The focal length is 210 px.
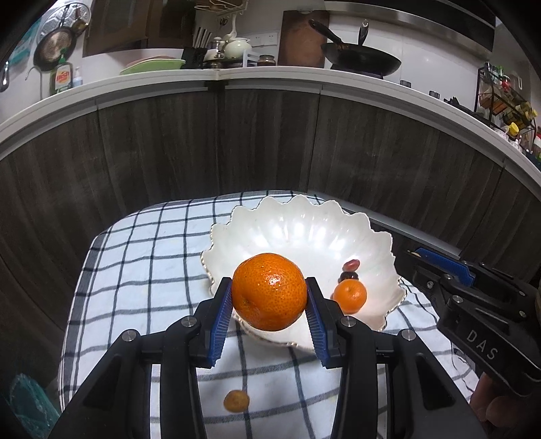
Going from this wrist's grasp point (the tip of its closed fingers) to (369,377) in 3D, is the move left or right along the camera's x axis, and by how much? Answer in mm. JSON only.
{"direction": "right", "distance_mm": 32}

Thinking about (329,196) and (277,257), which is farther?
(329,196)

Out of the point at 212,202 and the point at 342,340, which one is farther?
the point at 212,202

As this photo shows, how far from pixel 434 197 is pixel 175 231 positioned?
66.1 cm

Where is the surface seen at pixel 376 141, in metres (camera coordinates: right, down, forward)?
(0.292, -0.238, 0.468)

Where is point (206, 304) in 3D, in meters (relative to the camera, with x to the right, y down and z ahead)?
(-0.029, 0.036, 0.092)

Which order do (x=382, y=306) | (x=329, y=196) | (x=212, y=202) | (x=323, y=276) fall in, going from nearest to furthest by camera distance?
(x=382, y=306)
(x=323, y=276)
(x=212, y=202)
(x=329, y=196)

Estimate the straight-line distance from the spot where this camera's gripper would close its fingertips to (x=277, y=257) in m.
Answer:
0.028

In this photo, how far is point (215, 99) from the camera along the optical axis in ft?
2.074

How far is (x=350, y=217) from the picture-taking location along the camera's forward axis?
351 mm

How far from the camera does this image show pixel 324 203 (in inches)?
14.70

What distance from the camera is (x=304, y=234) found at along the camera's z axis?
375 mm

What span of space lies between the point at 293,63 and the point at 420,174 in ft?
2.967

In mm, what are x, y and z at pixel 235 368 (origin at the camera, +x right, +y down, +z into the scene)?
(-37, 159, 197)

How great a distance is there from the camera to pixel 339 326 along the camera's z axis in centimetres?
7.4

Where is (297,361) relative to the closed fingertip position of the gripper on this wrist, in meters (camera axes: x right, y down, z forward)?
(0.035, 0.121, 0.077)

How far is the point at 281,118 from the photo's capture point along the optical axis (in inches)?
22.56

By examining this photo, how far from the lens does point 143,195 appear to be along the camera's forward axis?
0.547 meters

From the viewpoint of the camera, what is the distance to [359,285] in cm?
24.7

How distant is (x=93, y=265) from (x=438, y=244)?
0.888 metres

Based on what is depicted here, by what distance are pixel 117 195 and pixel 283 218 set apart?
461 mm

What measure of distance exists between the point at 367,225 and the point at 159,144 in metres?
0.590

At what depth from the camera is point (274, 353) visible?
0.710ft

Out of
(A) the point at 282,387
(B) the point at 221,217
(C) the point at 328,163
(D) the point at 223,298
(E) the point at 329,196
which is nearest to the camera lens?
(D) the point at 223,298

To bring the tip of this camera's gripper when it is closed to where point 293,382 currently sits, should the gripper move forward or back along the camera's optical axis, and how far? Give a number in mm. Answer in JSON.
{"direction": "forward", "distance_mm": 56}

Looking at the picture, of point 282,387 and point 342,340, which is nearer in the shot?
point 342,340

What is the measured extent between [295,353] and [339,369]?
2.30 inches
